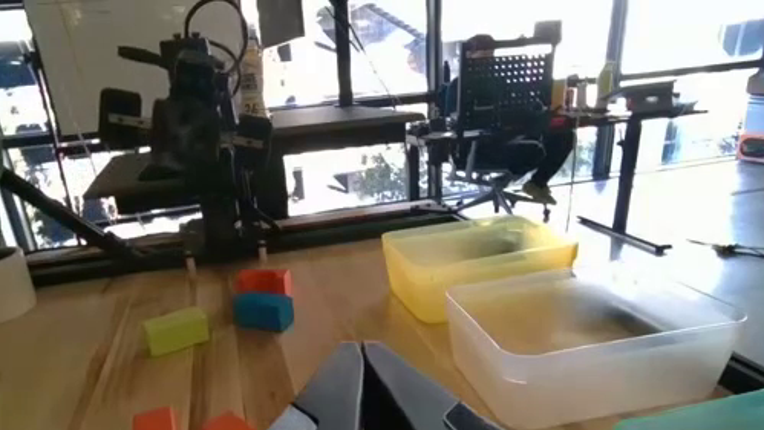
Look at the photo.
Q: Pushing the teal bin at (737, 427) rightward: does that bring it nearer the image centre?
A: No.
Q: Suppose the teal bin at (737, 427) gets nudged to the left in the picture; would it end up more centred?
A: Yes.
